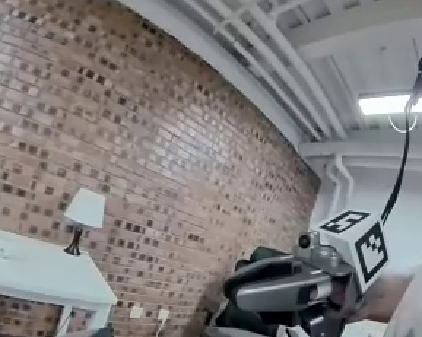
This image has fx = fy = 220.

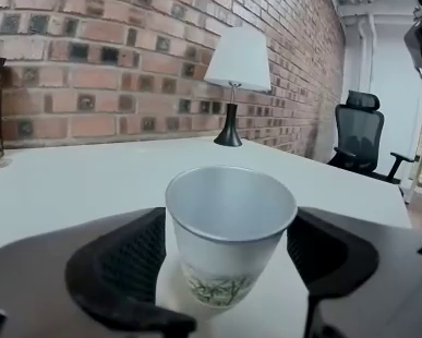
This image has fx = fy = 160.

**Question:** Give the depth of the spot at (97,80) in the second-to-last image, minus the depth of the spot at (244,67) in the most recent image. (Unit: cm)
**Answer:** 84.4

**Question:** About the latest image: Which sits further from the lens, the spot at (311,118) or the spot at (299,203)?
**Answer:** spot at (311,118)

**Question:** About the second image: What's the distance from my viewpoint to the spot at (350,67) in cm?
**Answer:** 185.7

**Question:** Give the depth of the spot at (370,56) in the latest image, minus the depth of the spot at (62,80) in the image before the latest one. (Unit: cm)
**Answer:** 38.1

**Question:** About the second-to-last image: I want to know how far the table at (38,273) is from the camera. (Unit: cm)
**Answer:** 56.8

